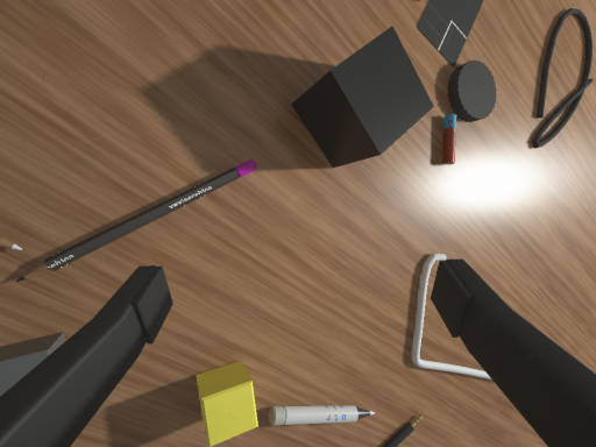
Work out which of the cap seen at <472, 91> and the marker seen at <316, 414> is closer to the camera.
The marker, I think.
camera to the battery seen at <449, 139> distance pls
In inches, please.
Depth: 10.8 inches.
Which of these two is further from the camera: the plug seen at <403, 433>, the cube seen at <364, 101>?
That would be the plug.
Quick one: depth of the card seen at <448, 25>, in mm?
Somewhere near 282 millimetres.
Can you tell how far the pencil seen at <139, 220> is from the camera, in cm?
Close to 17.6 centimetres.
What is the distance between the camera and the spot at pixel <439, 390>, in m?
It's about 0.290 metres away.
